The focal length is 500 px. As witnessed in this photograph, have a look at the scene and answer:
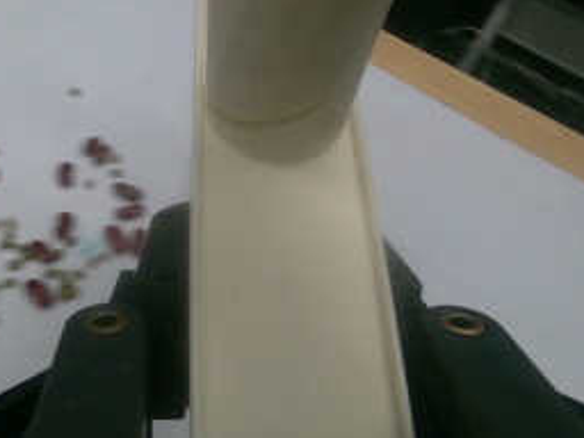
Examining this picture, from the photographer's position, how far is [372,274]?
0.08 m

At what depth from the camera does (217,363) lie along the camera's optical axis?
71 mm

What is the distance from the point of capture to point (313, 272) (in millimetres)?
81

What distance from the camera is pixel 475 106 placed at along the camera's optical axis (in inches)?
16.94

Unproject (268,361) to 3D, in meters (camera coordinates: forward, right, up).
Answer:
(0.072, -0.004, -0.021)

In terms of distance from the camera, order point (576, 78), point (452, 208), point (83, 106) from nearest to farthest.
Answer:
point (83, 106)
point (452, 208)
point (576, 78)

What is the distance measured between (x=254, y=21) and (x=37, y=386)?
0.06 metres

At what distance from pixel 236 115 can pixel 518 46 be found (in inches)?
65.23

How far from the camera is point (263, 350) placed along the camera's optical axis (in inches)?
2.86

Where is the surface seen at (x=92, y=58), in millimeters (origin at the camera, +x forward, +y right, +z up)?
(317, -133, 108)

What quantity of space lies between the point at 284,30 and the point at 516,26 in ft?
5.37

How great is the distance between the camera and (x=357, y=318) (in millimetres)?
77

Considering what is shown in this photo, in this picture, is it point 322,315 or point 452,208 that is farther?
point 452,208

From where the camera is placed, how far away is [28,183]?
0.24 m

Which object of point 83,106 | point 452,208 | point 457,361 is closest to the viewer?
point 457,361

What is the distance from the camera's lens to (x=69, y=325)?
68 millimetres

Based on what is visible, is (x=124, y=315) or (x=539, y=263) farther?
(x=539, y=263)

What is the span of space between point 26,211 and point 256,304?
0.20m

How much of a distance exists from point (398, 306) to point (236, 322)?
1.04 inches

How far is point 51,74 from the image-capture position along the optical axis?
0.30 meters

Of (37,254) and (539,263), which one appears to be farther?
(539,263)

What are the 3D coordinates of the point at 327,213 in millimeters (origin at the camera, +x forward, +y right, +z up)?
(88, 6, 1)
